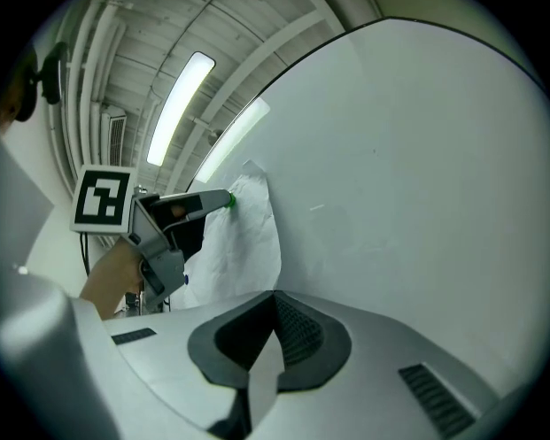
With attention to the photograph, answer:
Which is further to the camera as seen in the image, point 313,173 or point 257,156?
point 257,156

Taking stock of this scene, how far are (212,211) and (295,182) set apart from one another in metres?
0.115

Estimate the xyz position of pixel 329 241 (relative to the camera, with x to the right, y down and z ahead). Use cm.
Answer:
(4.3, 1.7, 10.0)

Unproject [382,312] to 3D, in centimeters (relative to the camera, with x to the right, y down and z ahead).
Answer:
(6.8, 5.9, 6.1)

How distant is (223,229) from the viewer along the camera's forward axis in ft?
0.665

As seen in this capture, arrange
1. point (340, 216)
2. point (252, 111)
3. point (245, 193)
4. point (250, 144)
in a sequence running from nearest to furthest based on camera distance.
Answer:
point (340, 216), point (245, 193), point (250, 144), point (252, 111)

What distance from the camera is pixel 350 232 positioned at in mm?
91

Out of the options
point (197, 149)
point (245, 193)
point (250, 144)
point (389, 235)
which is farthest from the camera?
point (197, 149)

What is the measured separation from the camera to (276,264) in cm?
13.1

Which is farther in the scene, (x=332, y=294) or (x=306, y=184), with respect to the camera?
(x=306, y=184)

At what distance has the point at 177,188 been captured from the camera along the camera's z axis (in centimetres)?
180.4

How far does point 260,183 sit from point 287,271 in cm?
11.1

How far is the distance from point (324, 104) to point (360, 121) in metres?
0.065

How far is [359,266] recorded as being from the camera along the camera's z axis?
0.081 m

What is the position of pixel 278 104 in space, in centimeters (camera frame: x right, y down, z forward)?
(0.6, -21.9, 20.5)

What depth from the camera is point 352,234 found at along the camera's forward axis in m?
0.089

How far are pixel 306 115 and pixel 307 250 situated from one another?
0.555 feet

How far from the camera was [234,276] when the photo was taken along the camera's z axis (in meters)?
0.160

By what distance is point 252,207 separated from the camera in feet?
0.539

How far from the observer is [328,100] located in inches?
5.11

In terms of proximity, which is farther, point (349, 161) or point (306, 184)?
point (306, 184)

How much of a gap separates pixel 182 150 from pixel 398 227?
1985 millimetres

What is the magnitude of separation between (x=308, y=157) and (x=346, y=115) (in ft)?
0.209
